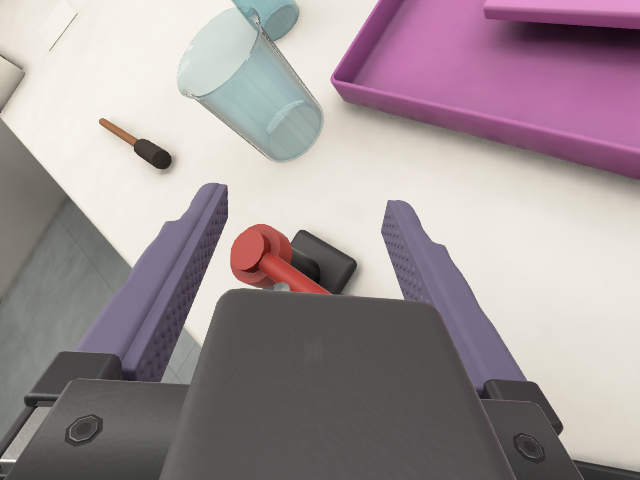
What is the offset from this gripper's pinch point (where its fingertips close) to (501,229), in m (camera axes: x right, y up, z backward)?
(0.145, -0.006, -0.114)

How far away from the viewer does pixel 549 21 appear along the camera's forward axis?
0.926ft

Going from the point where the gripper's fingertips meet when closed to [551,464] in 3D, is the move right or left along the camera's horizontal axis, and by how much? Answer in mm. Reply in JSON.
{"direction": "right", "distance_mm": 41}

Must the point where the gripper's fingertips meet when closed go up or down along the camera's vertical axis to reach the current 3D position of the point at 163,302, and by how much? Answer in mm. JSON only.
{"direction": "down", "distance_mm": 30}

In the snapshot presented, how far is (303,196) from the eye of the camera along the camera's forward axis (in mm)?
390

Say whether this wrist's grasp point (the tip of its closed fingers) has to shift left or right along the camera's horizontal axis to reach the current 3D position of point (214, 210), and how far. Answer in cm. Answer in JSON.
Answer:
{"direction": "left", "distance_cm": 3.4}

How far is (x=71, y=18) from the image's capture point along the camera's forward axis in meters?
1.00

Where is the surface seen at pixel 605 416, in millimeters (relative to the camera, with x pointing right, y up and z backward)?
(169, -105, -219)

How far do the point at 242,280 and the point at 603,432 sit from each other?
248mm

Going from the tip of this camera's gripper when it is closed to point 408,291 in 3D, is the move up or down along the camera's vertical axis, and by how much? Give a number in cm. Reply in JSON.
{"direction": "down", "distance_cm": 3.2}

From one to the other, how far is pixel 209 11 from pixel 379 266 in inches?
22.54

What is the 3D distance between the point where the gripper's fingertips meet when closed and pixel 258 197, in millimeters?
265

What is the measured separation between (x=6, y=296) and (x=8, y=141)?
3.298ft

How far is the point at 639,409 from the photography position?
21.2 centimetres

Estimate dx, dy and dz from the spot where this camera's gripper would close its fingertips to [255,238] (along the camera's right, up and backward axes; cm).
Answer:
(-4.2, -1.3, -10.5)

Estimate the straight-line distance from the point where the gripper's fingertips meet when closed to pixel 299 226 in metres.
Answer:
0.21

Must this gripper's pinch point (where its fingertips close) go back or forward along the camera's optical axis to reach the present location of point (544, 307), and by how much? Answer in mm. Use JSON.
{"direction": "forward", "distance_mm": 84}

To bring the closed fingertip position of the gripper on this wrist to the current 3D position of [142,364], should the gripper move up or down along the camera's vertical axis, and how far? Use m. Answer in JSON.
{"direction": "down", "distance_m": 0.041}

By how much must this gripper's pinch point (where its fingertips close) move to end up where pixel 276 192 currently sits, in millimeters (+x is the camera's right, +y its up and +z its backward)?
(-43, 39, -244)

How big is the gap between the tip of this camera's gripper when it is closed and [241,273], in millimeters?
131
